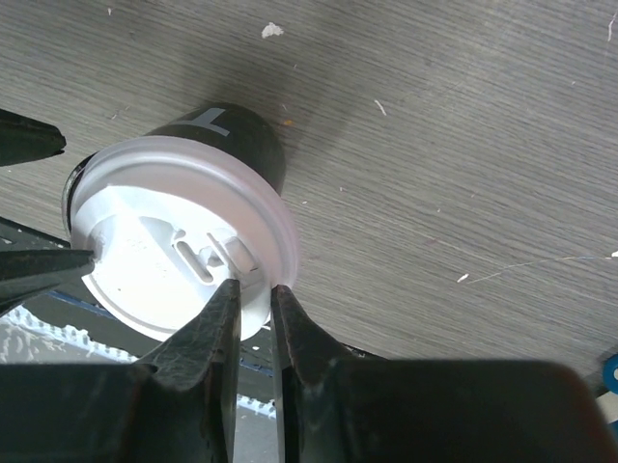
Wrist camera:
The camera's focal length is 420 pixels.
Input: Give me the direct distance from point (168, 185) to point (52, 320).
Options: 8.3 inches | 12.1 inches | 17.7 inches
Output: 12.1 inches
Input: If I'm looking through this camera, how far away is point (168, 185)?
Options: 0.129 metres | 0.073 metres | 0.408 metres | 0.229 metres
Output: 0.129 metres
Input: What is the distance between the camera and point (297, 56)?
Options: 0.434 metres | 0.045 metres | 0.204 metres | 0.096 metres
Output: 0.204 metres
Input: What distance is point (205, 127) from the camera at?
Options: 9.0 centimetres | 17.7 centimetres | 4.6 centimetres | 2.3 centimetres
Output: 17.7 centimetres
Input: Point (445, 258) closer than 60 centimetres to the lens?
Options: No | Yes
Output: Yes
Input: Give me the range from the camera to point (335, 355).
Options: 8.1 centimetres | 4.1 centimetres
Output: 8.1 centimetres
